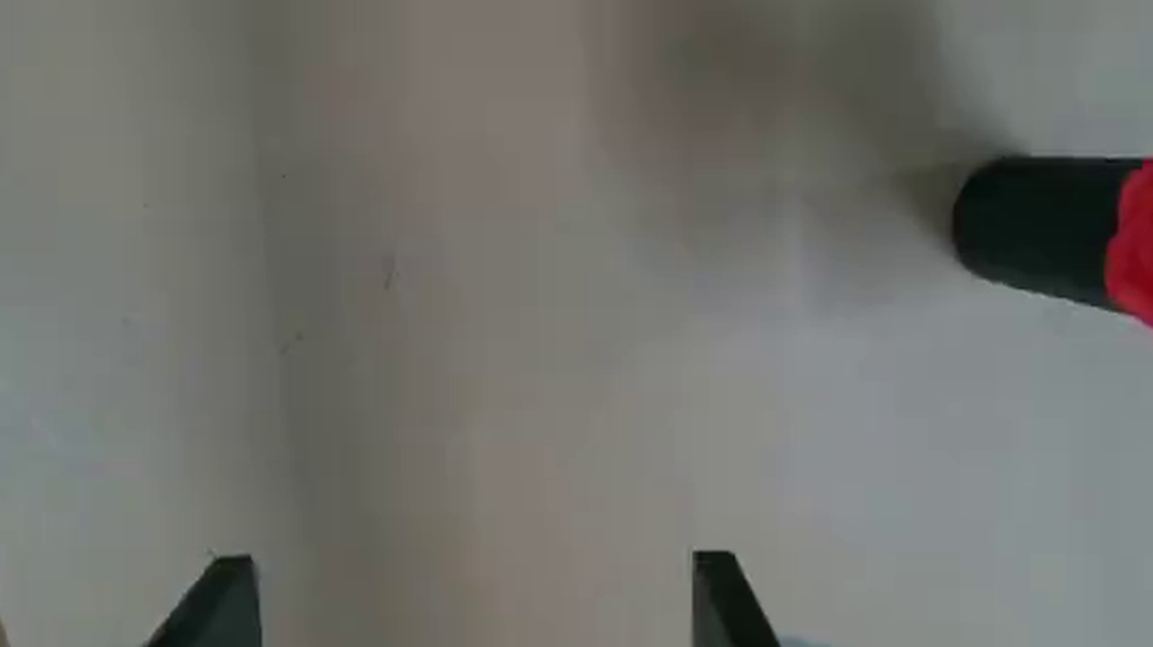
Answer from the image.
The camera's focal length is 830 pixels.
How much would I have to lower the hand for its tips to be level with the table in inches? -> The fingertips are 17.4 inches off the table.
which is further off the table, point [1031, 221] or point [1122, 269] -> The one that's higher is point [1122, 269].
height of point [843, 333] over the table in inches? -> Point [843, 333] is 0.0 inches above the table.
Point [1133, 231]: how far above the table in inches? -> Point [1133, 231] is 11.4 inches above the table.
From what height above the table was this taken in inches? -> The lens's height over the table is 23.2 inches.
